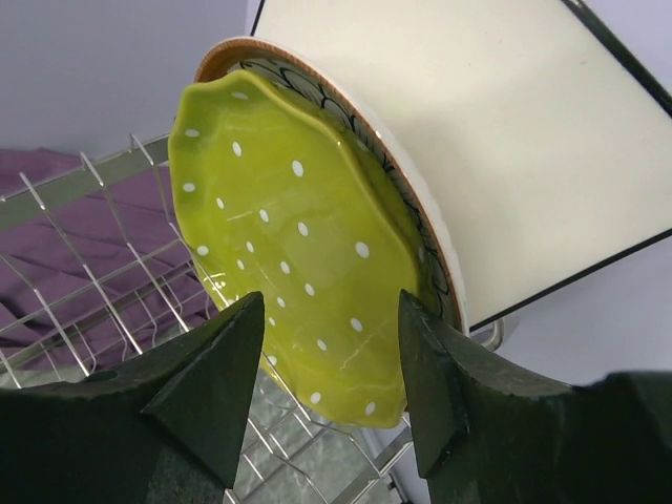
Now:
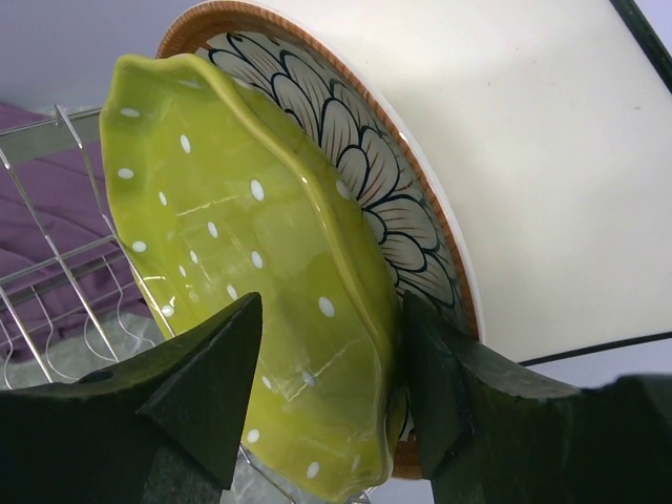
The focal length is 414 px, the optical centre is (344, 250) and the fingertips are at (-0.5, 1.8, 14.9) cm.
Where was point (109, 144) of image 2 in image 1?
[176, 162]
